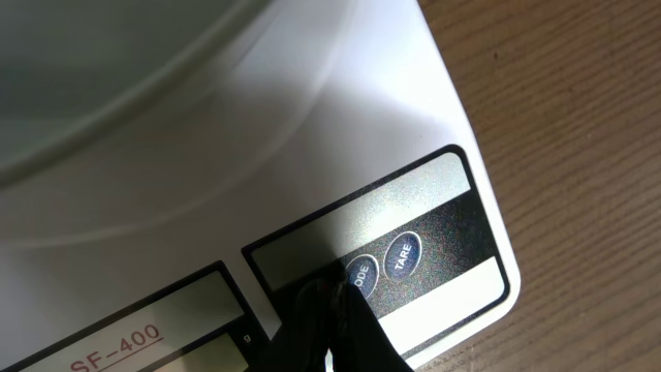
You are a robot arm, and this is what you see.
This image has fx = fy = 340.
(1) What's the distance from my viewpoint to the surface at (x=13, y=258)? (in millimeters)
Solution: Approx. 79 mm
(2) distance camera the surface at (x=90, y=141)
(in millimeters)
Solution: Approx. 82 mm
(3) What's the depth to the surface at (x=336, y=133)? (in millimeters)
Solution: Approx. 89 mm
(4) Say the depth of the surface at (x=587, y=115). (in millimeters)
Solution: Approx. 126 mm
(5) What's the distance from my viewpoint to the surface at (x=446, y=86)? (in millimeters)
Solution: Approx. 94 mm
(6) What depth would a depth sensor at the camera report for the surface at (x=263, y=248)? (in millimeters)
Solution: Approx. 90 mm
(7) For the log: distance between the surface at (x=263, y=248) and the surface at (x=90, y=141)? (in millimeters)
Solution: Approx. 50 mm
